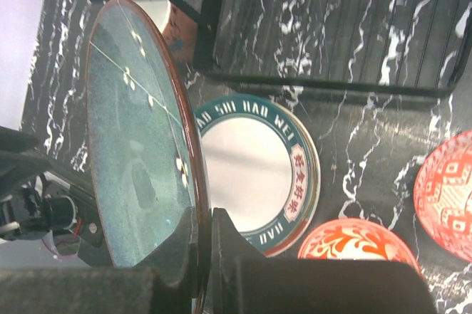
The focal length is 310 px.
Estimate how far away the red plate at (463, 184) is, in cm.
27.0
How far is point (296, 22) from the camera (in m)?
0.39
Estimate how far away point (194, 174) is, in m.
0.12
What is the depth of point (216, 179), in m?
0.42
